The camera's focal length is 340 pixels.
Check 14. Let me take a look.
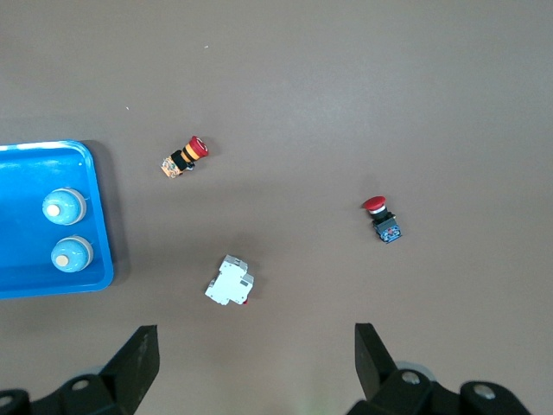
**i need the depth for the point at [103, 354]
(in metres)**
0.651 m

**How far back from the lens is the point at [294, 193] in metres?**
0.592 m

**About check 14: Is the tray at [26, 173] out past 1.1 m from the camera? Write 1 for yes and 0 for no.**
0

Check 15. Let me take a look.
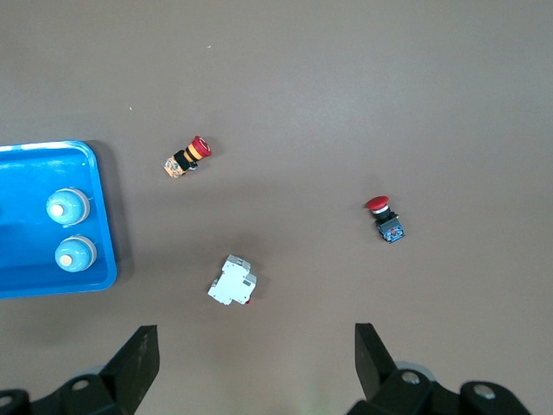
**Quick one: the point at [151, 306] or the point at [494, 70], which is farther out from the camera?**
the point at [151, 306]

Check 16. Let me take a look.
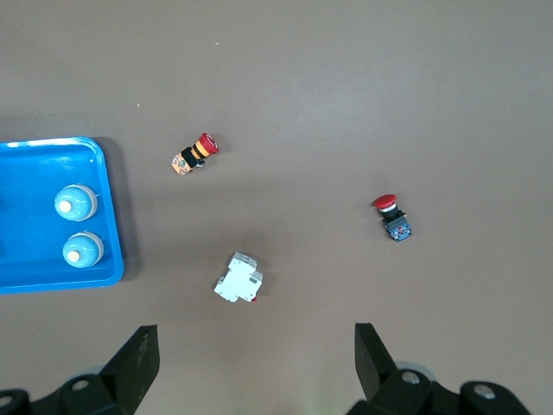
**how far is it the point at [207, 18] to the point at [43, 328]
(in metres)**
0.654 m

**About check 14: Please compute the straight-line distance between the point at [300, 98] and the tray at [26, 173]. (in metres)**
0.496 m

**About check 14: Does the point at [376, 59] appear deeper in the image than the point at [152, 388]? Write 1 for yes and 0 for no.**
0

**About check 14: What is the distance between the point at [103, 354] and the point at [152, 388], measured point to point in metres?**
0.120 m

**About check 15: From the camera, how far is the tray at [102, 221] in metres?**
0.569 m

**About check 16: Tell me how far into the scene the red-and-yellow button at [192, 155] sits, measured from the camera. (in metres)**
0.553 m

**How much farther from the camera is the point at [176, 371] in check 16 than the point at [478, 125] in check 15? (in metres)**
0.098 m

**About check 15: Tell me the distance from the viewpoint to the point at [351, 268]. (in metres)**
0.619 m

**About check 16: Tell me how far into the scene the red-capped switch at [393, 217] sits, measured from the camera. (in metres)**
0.574 m

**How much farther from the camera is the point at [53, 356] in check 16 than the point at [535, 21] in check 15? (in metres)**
0.126 m

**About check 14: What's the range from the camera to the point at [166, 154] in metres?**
0.577 m

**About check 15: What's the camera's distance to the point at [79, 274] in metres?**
0.611 m

